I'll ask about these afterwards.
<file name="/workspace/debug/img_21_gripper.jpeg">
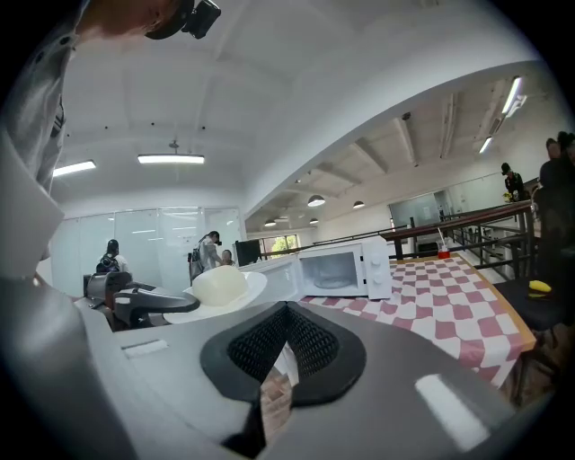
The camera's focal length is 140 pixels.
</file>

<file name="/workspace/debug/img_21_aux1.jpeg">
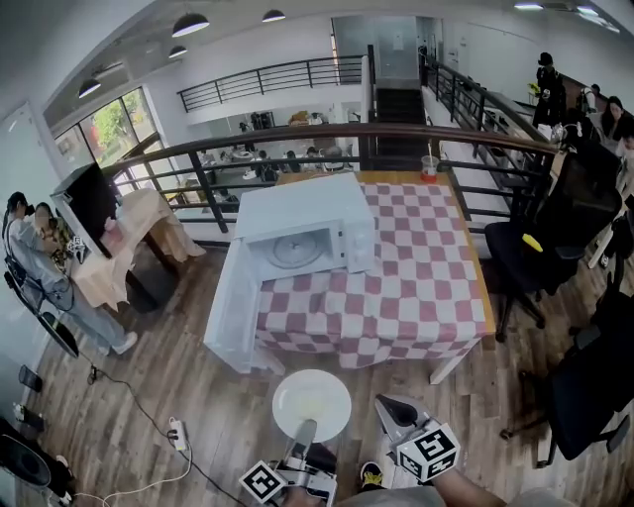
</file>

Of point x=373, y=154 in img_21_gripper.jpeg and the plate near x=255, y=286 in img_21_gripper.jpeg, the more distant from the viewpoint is point x=373, y=154 in img_21_gripper.jpeg.
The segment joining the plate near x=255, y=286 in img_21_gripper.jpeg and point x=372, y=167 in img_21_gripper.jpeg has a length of 6.16m.
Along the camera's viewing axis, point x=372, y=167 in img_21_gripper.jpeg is 4.57m out.
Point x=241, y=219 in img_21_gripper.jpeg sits 3.66m from the camera.
